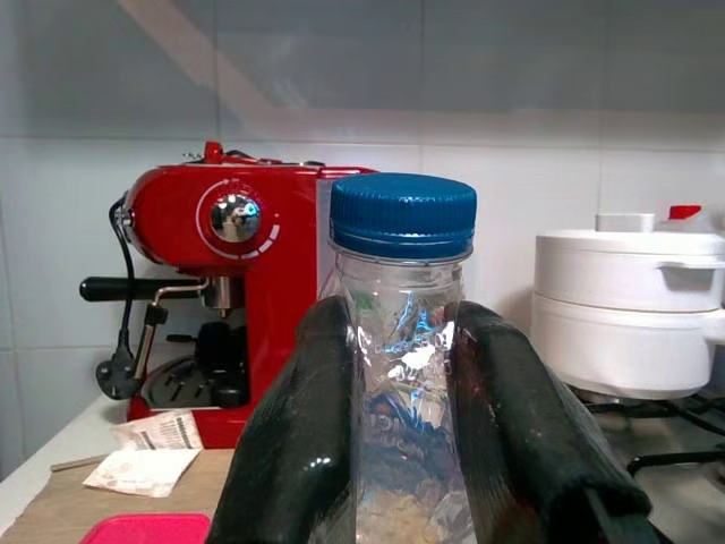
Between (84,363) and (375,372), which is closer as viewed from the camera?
(375,372)

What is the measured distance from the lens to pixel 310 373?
2.63 inches

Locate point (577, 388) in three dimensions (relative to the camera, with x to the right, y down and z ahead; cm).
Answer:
(22.8, 12.3, 49.2)

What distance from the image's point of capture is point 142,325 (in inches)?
21.63

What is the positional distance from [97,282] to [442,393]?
1.536 feet

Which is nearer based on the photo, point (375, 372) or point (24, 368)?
point (375, 372)

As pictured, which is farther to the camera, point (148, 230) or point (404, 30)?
point (404, 30)

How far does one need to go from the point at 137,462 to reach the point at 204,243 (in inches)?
8.11

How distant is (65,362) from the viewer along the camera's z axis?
2.005 feet

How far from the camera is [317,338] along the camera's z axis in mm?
78

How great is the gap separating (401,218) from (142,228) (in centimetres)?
39.1

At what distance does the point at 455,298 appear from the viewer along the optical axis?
9.4 centimetres

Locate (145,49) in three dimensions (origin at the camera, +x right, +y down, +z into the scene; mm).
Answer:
(-287, -294, 599)

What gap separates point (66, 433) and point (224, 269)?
0.25 metres

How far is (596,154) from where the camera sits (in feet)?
2.30

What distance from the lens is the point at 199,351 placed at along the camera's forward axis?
530 mm

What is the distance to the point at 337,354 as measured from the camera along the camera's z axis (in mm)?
73

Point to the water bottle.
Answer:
(398, 340)
